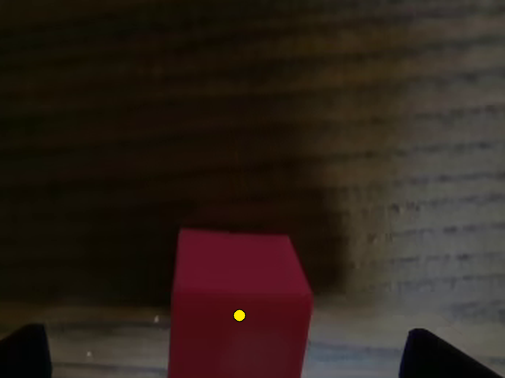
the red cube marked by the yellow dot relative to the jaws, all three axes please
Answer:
0.4 centimetres to the right, 1.6 centimetres up and 0.5 centimetres back
